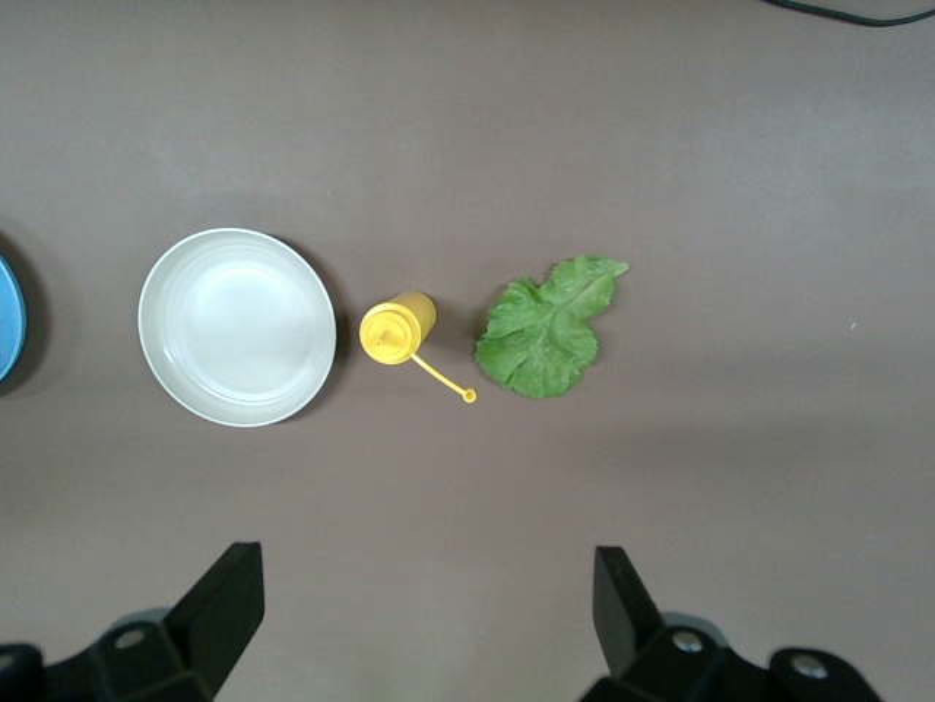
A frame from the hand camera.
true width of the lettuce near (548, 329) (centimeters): 10
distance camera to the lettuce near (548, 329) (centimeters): 56
